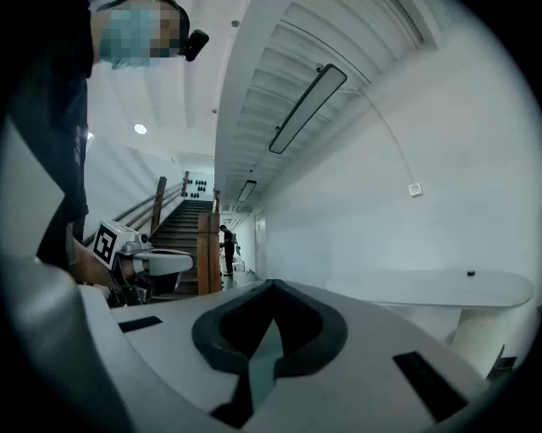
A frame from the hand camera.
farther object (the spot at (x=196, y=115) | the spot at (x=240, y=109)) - the spot at (x=196, y=115)
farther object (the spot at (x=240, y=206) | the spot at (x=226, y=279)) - the spot at (x=240, y=206)
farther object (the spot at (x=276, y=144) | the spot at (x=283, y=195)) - the spot at (x=283, y=195)
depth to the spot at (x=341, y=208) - 1.32 meters
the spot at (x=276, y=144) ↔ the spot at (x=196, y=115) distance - 2.80 meters
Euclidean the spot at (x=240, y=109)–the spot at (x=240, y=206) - 3.53 meters
